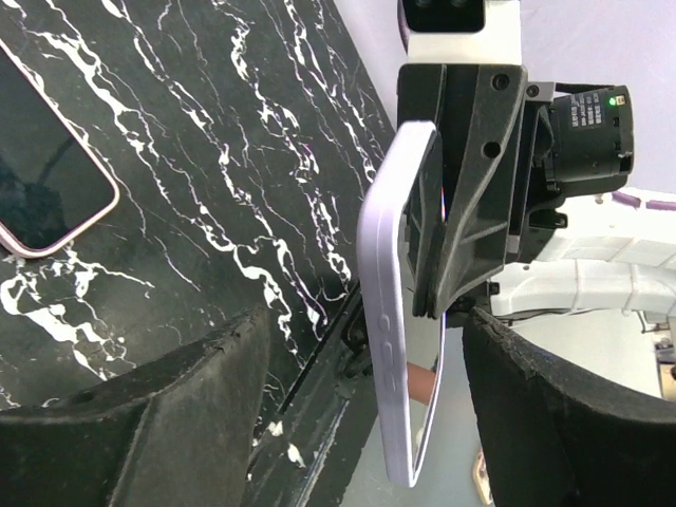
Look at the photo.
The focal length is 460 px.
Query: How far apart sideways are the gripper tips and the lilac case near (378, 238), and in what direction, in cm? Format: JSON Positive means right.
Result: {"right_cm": 0.4}
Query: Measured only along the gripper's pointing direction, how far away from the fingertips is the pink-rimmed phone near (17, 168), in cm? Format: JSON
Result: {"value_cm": 12.2}
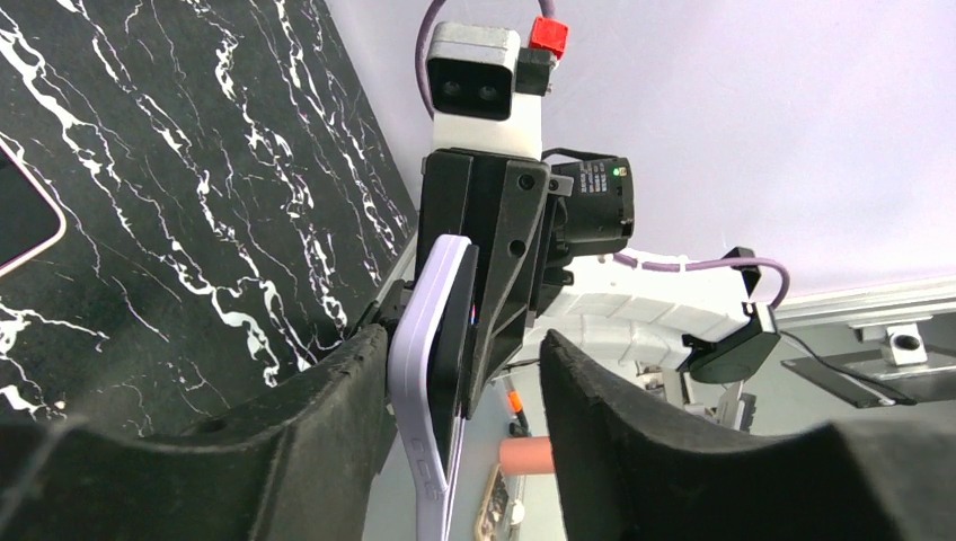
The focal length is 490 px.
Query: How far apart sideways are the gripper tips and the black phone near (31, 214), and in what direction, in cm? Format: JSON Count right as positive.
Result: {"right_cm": -22.5}
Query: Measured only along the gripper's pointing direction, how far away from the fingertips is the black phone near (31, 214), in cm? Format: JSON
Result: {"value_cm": 10.2}
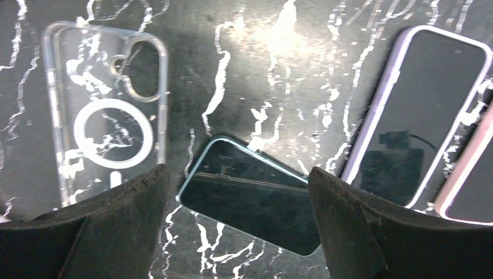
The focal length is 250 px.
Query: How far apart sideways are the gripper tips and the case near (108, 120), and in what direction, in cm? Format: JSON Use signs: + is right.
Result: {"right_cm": -9.7}
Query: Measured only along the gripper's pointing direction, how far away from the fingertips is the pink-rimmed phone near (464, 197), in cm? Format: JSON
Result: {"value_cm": 2.9}
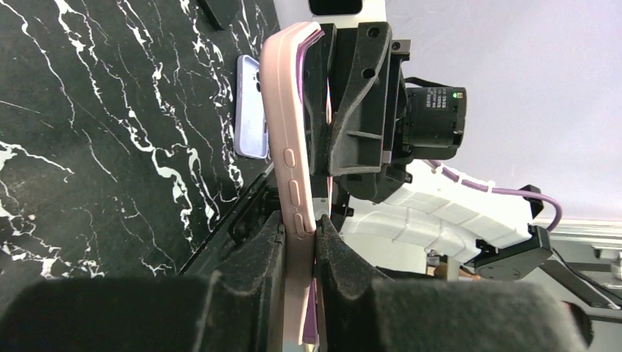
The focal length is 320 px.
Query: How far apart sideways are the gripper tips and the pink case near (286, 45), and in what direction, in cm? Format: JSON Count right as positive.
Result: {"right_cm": -0.4}
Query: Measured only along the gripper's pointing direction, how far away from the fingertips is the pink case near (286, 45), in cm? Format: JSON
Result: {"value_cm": 1.6}
